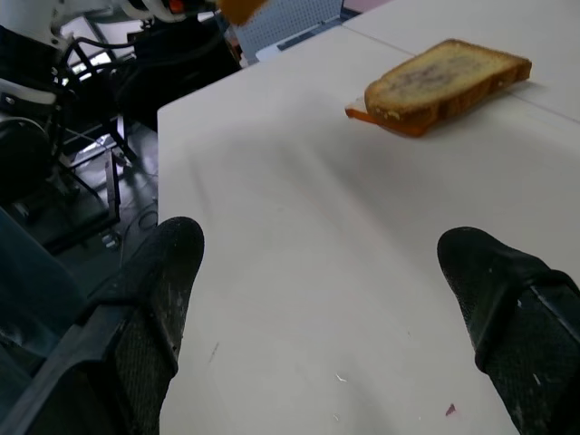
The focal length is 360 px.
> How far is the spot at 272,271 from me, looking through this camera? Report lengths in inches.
about 11.8 in
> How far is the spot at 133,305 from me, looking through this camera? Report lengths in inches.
about 2.5 in
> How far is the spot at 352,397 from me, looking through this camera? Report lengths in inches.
about 8.2 in
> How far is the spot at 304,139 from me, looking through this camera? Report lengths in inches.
about 17.4 in
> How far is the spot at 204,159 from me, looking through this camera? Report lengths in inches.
about 19.3 in
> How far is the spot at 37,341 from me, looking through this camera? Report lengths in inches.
about 37.0 in
